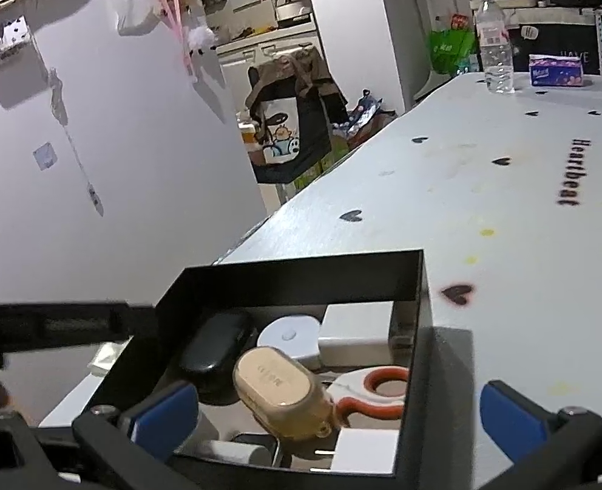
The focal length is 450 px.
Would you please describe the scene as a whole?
A black box holding several small items, including a tan oval case, a white round disc and something with orange-red loops, sits on a white table decorated with dark hearts and lettering. A clear bottle and a purple package stand further back on the table. Behind it is a cluttered room with a bag and clothing hanging up.

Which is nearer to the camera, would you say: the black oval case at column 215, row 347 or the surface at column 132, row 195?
black oval case at column 215, row 347

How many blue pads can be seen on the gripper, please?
Two blue pads

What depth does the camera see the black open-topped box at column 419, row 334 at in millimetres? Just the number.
242

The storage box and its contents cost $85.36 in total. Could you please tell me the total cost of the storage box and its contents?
$85.36

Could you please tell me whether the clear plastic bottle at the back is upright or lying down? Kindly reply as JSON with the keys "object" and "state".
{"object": "clear plastic bottle", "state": "upright"}

